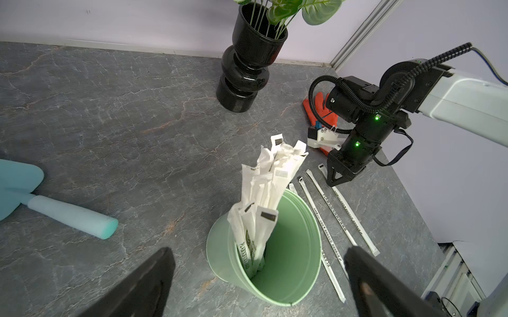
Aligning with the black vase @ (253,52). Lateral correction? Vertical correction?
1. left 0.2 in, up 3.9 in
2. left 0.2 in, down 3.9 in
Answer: 1
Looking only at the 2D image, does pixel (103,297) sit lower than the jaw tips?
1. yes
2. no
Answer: 1
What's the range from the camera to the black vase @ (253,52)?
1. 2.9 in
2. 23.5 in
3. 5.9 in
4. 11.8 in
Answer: 4
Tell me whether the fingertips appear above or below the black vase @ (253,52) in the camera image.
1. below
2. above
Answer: 1
